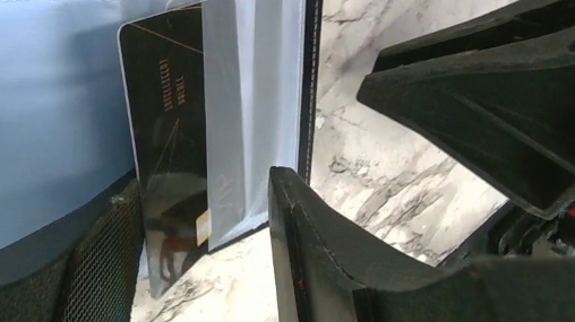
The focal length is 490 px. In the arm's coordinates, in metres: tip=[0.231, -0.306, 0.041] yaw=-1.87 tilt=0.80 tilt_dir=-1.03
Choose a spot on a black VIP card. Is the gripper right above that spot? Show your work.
Black VIP card: pixel (162, 40)
Going straight down, the gripper lands at: (195, 169)
Gap right in the image ≈ -0.011 m
Gap up in the image ≈ 0.043 m
Image right, in the arm's axes = (cos(yaw), sin(yaw)) = (cos(-1.87), sin(-1.87)) = (-0.295, -0.956)
Image up, in the arm's axes = (-sin(yaw), cos(yaw)) = (0.956, -0.295)
Move = gap right × image right + gap up × image up = -0.011 × (-0.295, -0.956) + 0.043 × (0.956, -0.295) = (0.044, -0.002) m
Goal = tip + move = (0.231, -0.306) + (0.044, -0.002) = (0.275, -0.308) m
Length of the move = √(0.044² + (-0.002)²) = 0.044 m
Lined up (within 0.02 m)? 0.044 ≥ 0.02, so no
